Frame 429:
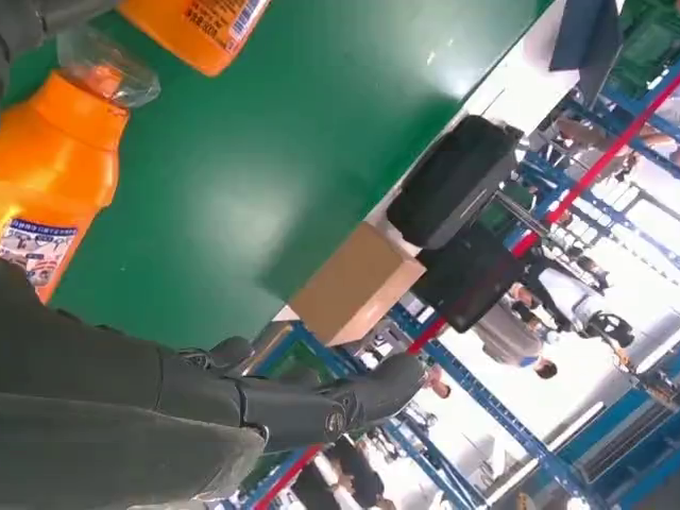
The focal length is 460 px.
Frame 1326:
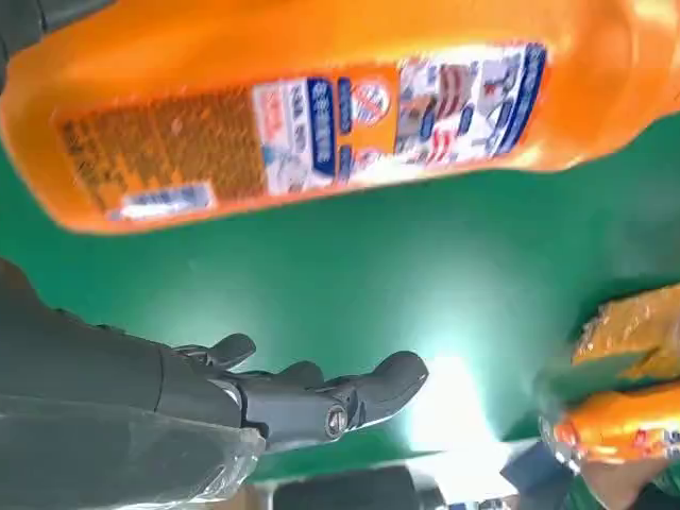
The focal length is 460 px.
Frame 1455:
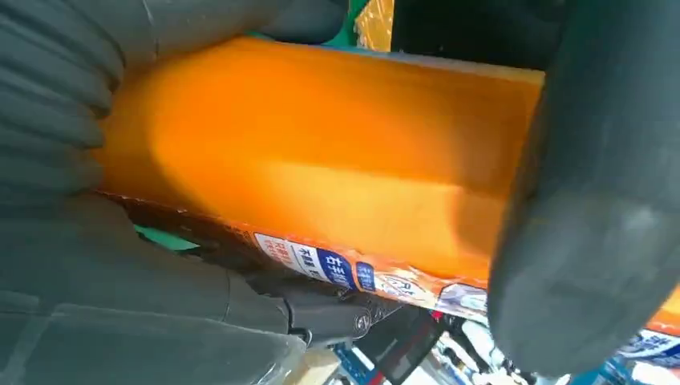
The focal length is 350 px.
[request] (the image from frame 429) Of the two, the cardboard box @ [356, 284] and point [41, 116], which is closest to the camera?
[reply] point [41, 116]
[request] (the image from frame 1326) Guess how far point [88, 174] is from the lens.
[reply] 14.6 cm
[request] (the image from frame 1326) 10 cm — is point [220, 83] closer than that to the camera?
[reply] no
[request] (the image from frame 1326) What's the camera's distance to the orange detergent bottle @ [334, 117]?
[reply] 14.8 cm
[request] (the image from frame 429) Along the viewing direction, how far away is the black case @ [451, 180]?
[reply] 82.4 cm
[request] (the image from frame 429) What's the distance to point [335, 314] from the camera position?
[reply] 81.9 cm
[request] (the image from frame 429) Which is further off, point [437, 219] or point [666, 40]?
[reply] point [666, 40]
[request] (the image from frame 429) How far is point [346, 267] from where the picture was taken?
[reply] 82.6 cm
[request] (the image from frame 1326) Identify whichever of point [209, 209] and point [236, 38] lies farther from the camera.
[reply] point [209, 209]
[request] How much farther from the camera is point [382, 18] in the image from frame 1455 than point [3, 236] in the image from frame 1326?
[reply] 13.8 cm
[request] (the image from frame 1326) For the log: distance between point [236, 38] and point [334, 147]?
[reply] 4.7 cm
